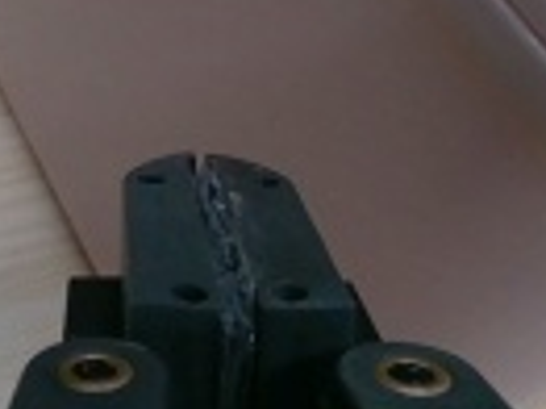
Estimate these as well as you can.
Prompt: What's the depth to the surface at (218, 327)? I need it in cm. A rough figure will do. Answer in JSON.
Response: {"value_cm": 8}

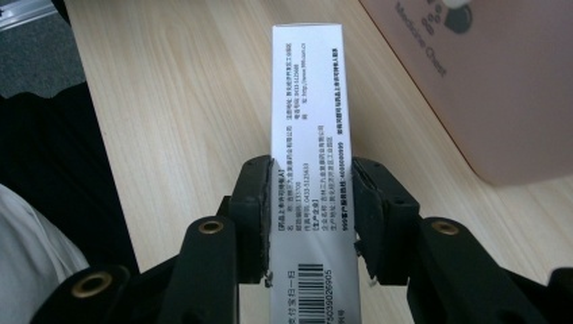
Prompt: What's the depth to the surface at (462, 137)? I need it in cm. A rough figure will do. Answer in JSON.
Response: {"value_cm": 18}

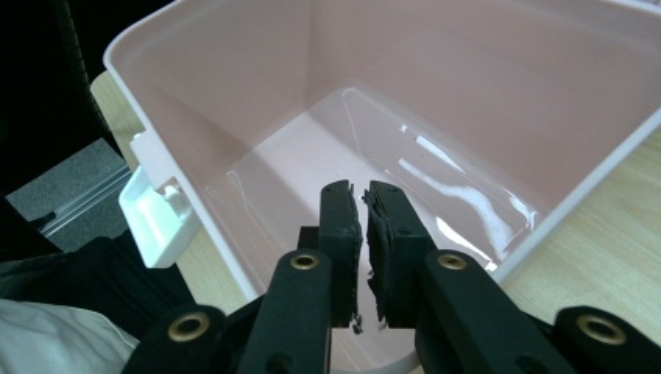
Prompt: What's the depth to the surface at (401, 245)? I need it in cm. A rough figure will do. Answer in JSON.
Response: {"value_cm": 8}

